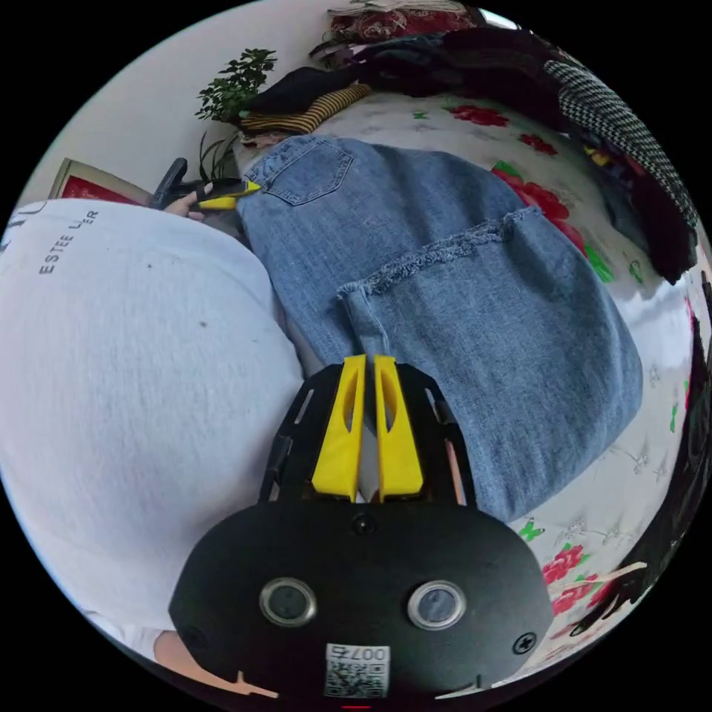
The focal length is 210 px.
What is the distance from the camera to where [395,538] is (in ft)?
0.131

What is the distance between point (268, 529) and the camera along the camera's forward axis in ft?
0.135

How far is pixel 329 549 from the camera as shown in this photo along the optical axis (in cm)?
3.8

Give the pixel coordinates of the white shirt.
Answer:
[125,371]
